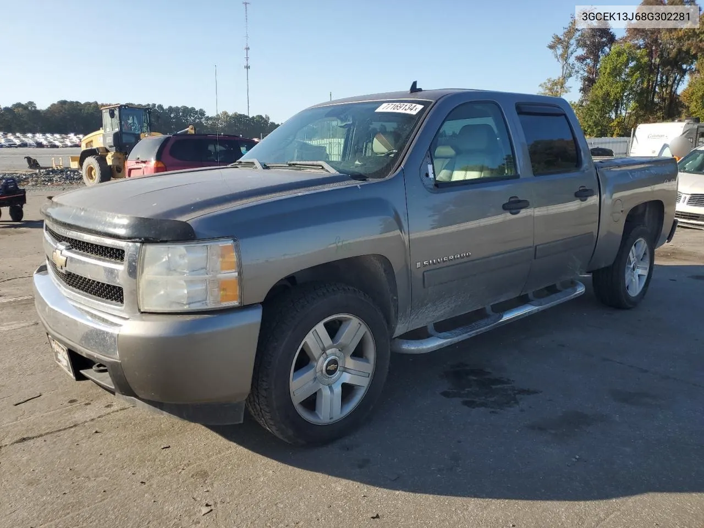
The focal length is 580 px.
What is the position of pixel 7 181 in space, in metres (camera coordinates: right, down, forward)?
(-7.26, -1.73, 12.17)

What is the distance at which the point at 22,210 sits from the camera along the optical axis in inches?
498

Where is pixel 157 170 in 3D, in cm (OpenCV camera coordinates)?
(-390, -186, 1155)

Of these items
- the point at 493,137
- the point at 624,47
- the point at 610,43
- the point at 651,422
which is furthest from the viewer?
the point at 610,43

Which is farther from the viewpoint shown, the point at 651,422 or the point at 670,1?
the point at 670,1

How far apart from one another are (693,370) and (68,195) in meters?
4.33

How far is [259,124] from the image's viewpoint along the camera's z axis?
43.0 m

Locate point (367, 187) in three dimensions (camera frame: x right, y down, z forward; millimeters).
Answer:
(84, -424, 3195)

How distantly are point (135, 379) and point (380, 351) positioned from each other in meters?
1.31

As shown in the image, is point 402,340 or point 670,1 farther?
point 670,1

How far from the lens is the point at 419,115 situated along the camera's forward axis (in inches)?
145

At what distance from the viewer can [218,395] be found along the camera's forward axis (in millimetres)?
2643

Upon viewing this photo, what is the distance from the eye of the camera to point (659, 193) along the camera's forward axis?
5672mm

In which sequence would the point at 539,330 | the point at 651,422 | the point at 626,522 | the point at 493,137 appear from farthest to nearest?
the point at 539,330, the point at 493,137, the point at 651,422, the point at 626,522

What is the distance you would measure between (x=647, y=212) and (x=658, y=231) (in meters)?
0.31

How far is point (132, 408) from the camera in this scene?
11.5 feet

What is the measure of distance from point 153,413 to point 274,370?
612 millimetres

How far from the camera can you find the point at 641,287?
5820 millimetres

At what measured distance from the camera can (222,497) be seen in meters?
2.63

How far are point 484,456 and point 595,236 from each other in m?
2.68

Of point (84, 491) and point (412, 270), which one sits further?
point (412, 270)

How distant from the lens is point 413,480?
109 inches

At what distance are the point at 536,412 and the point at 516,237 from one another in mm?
1215
